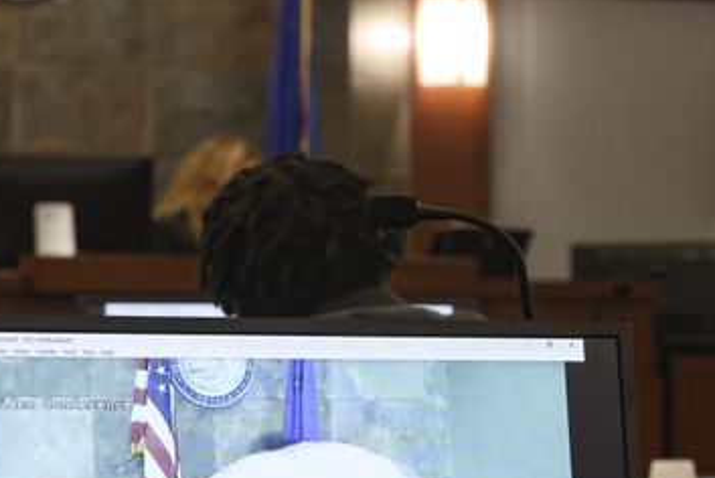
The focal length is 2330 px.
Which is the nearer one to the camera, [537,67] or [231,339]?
[231,339]

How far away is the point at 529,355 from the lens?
1.65m

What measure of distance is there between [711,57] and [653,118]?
14.1 inches

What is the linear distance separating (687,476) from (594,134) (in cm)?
652

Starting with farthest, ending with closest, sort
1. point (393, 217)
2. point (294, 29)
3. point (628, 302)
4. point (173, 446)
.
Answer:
point (294, 29) → point (628, 302) → point (393, 217) → point (173, 446)

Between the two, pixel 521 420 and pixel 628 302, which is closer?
pixel 521 420

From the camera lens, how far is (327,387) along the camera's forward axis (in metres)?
1.60

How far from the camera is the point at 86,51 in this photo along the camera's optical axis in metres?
9.13

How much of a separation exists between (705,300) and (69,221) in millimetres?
1957

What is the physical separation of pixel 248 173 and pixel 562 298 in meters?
3.69

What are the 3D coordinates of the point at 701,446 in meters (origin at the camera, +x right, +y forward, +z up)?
(1.06, 7.10, -0.64)

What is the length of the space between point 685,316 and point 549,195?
93.0 inches

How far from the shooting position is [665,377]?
7064 mm

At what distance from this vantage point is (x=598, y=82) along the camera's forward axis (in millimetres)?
9515

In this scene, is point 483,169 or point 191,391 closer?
point 191,391

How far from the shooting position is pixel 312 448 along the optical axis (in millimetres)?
1593

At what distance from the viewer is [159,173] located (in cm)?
914

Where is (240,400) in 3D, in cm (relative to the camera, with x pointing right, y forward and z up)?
(-8, 159, -11)

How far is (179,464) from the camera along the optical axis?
157 centimetres

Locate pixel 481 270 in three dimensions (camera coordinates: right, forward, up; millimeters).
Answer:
(374, 7058, -95)

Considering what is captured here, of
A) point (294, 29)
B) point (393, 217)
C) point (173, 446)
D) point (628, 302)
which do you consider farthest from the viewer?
point (294, 29)

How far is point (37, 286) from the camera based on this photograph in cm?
635

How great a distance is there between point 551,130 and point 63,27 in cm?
199
